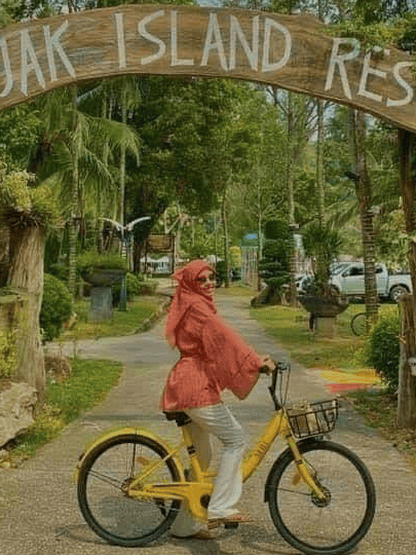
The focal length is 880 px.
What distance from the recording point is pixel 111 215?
3318 centimetres

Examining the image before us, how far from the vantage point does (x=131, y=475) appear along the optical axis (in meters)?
5.26

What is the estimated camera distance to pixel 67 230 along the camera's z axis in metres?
27.3

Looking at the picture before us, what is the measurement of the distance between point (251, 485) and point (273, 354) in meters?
9.70

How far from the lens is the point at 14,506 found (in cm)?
619

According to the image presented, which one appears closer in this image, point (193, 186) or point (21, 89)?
point (21, 89)

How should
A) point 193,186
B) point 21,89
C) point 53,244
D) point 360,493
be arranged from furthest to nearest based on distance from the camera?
point 193,186 → point 53,244 → point 21,89 → point 360,493

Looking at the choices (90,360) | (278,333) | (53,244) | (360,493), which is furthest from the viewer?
(53,244)

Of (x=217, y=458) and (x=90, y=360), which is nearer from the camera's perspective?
(x=217, y=458)

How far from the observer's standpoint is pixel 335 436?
29.1 feet

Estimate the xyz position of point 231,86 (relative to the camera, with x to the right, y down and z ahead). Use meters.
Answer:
(0.94, -7.54, 34.54)

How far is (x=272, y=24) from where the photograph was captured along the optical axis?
7.79 metres

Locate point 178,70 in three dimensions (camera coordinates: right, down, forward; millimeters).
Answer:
(-267, -1854, 7797)

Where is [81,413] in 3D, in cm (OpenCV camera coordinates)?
(-140, 150, 994)

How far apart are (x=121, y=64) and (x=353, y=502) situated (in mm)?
4427

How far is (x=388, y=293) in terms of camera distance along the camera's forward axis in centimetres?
3332

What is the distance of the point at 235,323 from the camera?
2444 cm

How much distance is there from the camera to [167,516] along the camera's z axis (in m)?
5.37

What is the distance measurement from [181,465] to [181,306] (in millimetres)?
919

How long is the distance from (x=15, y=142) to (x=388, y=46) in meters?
16.3

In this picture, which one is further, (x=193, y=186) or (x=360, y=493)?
(x=193, y=186)

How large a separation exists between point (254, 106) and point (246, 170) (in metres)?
3.94

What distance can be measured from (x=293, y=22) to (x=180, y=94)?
87.2 feet
